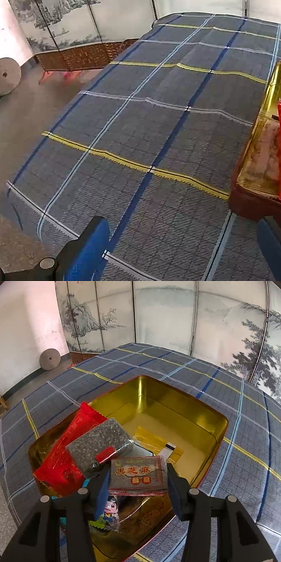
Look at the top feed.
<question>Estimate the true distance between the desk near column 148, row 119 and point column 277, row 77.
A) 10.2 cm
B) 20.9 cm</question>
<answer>B</answer>
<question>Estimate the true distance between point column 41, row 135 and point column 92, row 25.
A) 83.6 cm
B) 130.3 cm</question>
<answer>B</answer>
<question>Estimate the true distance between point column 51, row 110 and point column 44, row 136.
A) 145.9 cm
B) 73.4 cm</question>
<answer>A</answer>
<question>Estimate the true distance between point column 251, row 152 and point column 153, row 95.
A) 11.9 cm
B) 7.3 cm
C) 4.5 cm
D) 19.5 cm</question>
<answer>D</answer>
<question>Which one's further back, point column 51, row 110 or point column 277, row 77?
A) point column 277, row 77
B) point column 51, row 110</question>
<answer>B</answer>
